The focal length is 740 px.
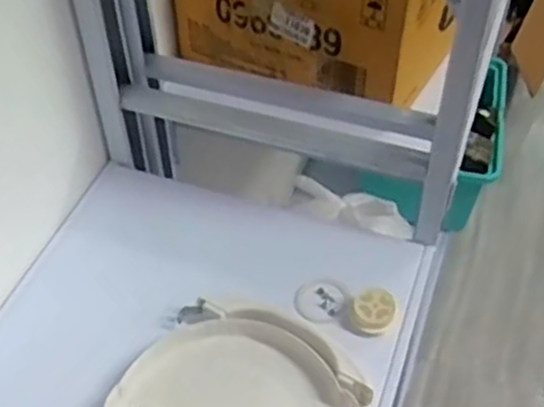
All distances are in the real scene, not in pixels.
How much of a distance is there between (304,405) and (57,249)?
1.087ft

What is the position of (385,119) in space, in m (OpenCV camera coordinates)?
(0.125, -0.093, 0.816)

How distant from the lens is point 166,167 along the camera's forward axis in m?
1.015

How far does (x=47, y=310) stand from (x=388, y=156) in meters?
0.407

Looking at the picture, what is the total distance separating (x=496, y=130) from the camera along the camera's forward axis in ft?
6.128

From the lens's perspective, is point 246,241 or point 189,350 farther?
point 246,241

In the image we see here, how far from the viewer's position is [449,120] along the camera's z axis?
78.4 centimetres

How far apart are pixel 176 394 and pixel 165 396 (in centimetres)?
1.1

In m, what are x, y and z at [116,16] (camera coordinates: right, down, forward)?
(-0.169, -0.204, 0.797)

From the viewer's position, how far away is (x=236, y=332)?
2.366 feet

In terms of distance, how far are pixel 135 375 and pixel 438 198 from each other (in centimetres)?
37.4

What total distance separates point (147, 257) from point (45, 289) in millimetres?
120

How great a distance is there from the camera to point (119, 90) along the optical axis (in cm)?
84.7

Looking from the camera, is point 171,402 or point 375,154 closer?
point 171,402

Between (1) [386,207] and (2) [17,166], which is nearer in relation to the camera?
(2) [17,166]

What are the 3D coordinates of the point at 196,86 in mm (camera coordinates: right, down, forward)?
(-91, -141, 885)

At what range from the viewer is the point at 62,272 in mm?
816

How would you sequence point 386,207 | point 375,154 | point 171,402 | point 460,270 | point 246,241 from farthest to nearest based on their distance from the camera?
point 460,270 → point 386,207 → point 246,241 → point 375,154 → point 171,402

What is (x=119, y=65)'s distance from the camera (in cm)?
82.9

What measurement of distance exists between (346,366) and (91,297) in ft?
1.031

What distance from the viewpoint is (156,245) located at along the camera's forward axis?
0.861m

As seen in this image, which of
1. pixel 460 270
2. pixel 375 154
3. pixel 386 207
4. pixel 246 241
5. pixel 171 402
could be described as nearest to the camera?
pixel 171 402

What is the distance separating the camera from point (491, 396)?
1.731m
